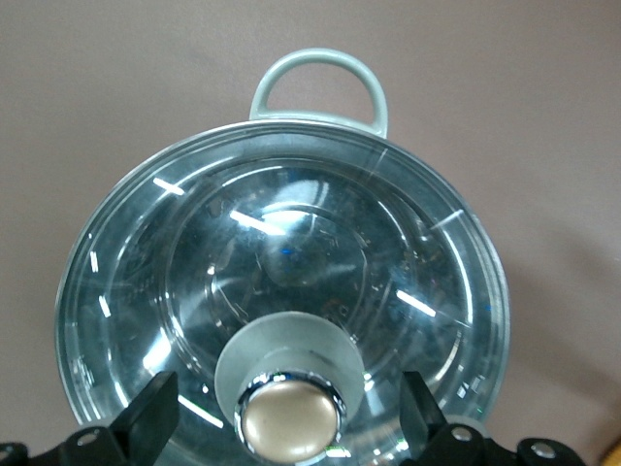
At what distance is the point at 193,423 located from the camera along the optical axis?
0.735 feet

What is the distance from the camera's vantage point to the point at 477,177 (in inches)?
12.82

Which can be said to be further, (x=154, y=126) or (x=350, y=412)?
(x=154, y=126)

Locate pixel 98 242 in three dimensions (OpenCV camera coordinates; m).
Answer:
(-0.110, 0.003, 0.191)

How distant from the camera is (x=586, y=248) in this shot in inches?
13.57

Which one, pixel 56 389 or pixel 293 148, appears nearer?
pixel 293 148

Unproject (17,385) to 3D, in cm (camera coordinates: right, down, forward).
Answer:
(-27.5, 13.9, 34.8)

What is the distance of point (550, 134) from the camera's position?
0.320 metres

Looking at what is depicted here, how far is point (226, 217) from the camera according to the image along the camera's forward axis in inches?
8.03

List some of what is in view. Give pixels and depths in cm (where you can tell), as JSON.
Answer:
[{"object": "tan knob", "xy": [289, 415], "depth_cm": 14.6}, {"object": "lid", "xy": [291, 243]}]

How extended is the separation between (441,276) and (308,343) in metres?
0.083

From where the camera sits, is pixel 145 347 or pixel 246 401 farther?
pixel 145 347

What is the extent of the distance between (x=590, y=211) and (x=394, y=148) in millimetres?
268

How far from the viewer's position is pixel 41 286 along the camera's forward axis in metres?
0.328

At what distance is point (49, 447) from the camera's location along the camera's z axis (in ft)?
1.192

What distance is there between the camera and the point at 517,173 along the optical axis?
1.070 ft

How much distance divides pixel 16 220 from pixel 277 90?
0.244 metres

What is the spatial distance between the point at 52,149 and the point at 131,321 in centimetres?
18.4
